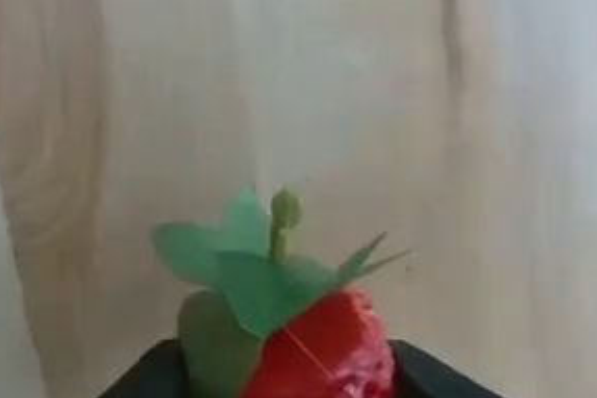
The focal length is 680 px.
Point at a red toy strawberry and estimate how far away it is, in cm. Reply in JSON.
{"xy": [283, 338], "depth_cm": 9.2}
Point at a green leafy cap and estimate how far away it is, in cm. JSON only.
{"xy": [261, 280], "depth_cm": 9.6}
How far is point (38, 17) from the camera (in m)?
0.109
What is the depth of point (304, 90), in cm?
11.8
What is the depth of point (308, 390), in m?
0.090
